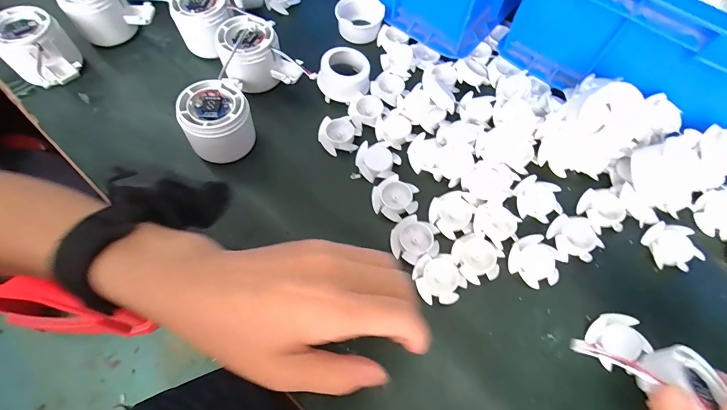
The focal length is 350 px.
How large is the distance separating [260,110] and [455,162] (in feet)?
0.675

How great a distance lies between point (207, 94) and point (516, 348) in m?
0.326

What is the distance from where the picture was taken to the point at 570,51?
353 mm

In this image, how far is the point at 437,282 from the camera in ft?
0.936

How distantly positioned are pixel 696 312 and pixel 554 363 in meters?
0.130

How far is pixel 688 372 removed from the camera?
22.1cm

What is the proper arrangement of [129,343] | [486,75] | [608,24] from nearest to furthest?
1. [608,24]
2. [486,75]
3. [129,343]

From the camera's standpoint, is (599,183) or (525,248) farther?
(599,183)

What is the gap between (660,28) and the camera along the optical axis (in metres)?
0.281

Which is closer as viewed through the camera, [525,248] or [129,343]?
[525,248]

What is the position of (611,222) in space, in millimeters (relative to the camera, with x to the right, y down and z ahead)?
(219, 15, 312)

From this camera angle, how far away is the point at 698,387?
215 millimetres

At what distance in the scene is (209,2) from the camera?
0.359 m

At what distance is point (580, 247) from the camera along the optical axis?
11.87 inches

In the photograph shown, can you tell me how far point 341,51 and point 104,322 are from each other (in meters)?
0.848

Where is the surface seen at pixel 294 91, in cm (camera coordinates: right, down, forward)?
(-7.1, -11.7, 36.8)

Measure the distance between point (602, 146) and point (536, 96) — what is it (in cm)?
8.1

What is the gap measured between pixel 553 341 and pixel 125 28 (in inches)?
20.22

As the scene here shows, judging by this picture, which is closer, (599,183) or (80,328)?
(599,183)

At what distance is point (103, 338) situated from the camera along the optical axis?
0.914m

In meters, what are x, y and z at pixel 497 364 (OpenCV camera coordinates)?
(0.101, 0.119, 0.267)

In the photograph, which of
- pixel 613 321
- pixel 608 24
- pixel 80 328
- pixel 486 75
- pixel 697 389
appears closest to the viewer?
pixel 697 389

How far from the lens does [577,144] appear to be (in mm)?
328
